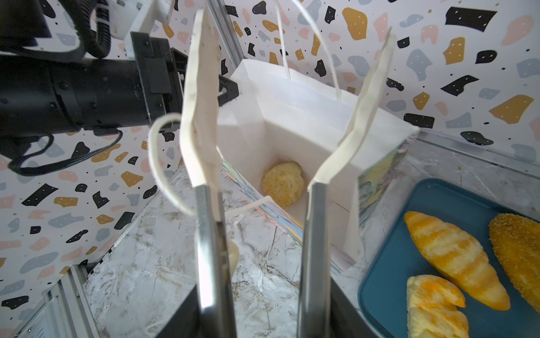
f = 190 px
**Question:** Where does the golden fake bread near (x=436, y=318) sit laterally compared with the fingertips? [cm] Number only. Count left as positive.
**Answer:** -22.1

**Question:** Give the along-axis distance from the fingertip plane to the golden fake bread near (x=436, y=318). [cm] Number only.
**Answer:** 7.1

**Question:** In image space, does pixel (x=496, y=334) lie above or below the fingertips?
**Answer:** below

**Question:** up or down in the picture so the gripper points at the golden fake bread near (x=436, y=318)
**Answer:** down

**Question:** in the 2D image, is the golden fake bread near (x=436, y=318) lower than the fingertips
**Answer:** yes

